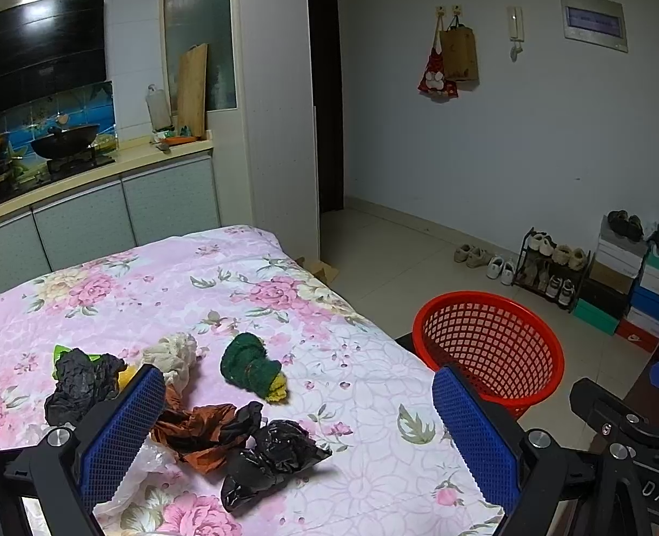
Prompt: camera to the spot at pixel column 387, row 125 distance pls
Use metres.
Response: approximately 2.210 m

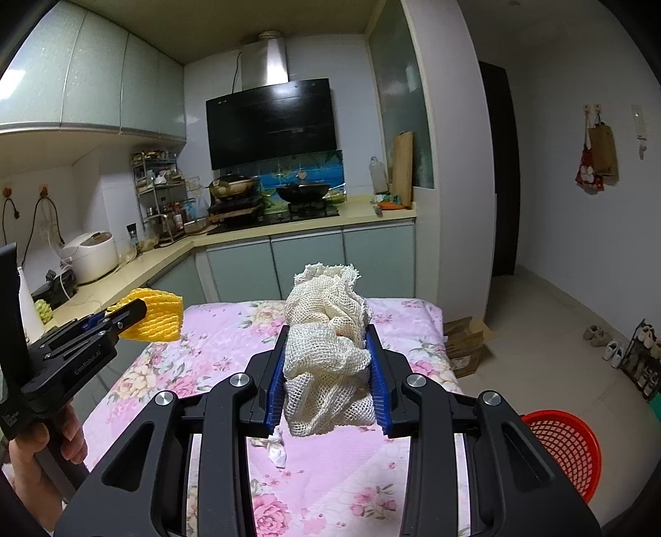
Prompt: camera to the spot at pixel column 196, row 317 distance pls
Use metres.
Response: approximately 0.601 m

